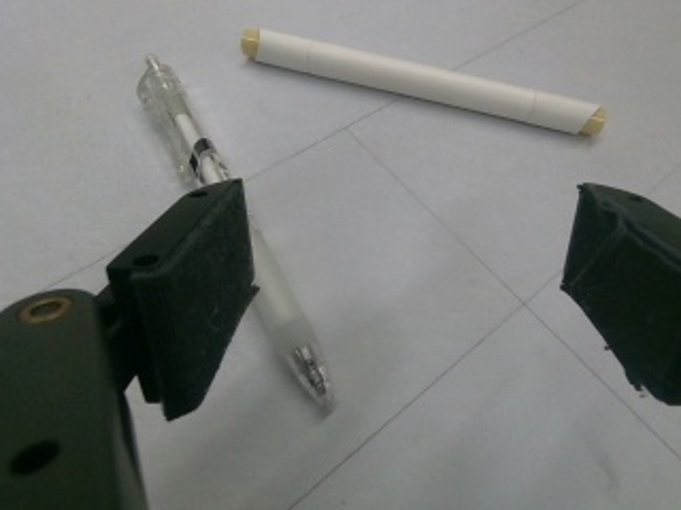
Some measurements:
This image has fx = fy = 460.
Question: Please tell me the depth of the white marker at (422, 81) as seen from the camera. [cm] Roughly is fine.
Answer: 18 cm.

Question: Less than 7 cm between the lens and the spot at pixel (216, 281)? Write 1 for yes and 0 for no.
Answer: 0

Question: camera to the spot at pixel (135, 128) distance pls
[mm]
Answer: 174 mm.

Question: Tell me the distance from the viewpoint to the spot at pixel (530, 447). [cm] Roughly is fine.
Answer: 12 cm.

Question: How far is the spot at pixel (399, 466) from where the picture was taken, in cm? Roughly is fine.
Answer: 12 cm.

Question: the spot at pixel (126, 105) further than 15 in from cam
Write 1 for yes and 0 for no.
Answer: 0

